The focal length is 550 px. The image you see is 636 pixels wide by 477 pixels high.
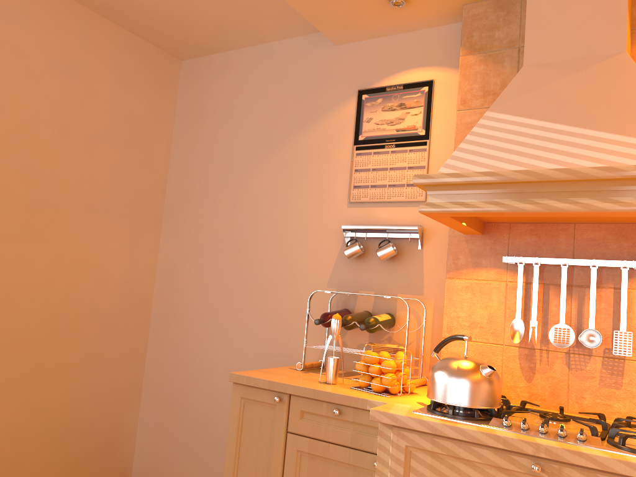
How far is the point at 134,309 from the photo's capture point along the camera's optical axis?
3.37 metres

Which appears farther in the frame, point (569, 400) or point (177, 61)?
point (177, 61)

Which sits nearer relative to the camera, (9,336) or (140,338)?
(9,336)

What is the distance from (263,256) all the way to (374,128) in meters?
0.93

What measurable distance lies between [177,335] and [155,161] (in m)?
1.10

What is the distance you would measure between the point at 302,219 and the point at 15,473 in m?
1.94

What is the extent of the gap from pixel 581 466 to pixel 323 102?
215cm

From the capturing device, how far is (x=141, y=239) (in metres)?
3.41

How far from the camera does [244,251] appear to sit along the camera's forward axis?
3.16m

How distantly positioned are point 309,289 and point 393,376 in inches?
36.1

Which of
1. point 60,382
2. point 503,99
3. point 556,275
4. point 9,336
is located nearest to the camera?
point 503,99

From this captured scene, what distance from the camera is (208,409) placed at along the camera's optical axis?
3.14m

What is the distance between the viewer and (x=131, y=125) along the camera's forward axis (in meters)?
3.33

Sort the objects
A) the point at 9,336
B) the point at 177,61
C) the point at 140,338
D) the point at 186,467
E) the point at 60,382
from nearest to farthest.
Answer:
the point at 9,336 → the point at 60,382 → the point at 186,467 → the point at 140,338 → the point at 177,61

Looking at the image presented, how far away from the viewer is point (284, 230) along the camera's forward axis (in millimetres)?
3035

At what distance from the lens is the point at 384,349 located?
7.79 feet

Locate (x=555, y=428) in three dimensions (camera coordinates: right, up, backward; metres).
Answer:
(0.74, -0.59, -1.73)

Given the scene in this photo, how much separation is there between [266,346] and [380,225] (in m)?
0.93

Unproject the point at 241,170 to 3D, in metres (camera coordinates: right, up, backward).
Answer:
(-0.45, 0.40, -3.26)

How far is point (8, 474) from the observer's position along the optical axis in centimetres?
274

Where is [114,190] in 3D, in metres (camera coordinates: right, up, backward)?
(-1.19, 0.28, -3.23)

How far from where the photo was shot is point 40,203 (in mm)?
2846

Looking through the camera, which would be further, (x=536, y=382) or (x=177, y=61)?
(x=177, y=61)
